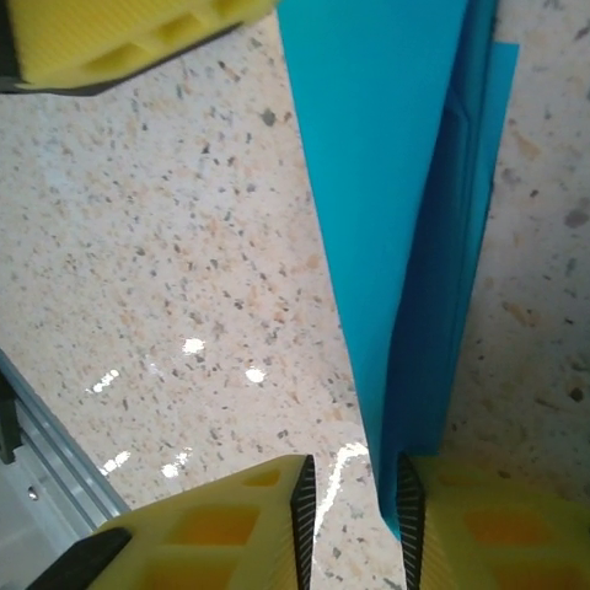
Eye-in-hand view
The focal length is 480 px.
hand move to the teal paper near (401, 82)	7 millimetres to the right / 69 millimetres up / 15 millimetres forward.
